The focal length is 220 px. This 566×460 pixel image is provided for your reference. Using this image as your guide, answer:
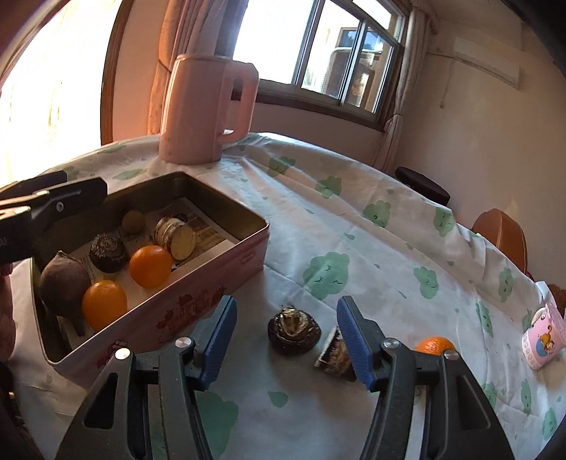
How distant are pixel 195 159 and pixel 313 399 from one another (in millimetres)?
404

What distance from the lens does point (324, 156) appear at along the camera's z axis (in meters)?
0.373

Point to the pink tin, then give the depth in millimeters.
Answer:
[198,301], 138 millimeters

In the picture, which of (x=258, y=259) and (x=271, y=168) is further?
(x=271, y=168)

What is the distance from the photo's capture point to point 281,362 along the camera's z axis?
135 millimetres

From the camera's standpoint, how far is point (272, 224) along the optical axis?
0.260m

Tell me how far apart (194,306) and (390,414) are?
0.132m

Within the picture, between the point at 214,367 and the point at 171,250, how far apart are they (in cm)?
12.3

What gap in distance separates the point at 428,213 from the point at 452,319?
185mm

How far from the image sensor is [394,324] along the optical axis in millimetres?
177

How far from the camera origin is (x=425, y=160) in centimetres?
187.1

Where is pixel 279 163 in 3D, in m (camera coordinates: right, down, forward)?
(-0.010, -0.144, 0.370)

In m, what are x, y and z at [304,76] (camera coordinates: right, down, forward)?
(0.125, -1.113, 1.133)

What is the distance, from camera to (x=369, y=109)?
1726mm

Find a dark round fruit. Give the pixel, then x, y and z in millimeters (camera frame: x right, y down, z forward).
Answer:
[294,331], at (6, 58, 135)

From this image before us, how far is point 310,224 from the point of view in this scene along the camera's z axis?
26.9 centimetres

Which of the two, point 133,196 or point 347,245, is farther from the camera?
point 347,245

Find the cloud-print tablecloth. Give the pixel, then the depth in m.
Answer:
[354,219], 0.303 m

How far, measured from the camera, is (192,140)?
0.339m

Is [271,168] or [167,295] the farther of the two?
[271,168]
